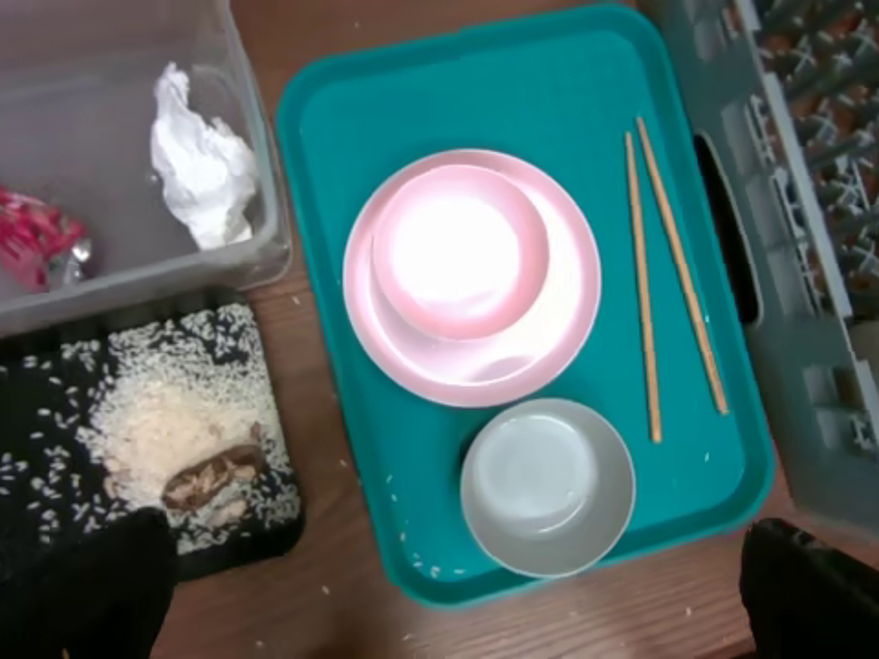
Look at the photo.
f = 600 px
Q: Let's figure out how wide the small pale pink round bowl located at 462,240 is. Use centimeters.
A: Roughly 11.8cm.
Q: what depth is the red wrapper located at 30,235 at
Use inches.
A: Roughly 15.5in.
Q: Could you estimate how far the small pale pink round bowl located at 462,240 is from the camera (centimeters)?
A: Roughly 44.0cm.
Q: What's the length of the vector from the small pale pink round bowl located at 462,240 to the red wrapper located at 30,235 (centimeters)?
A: Roughly 29.3cm.
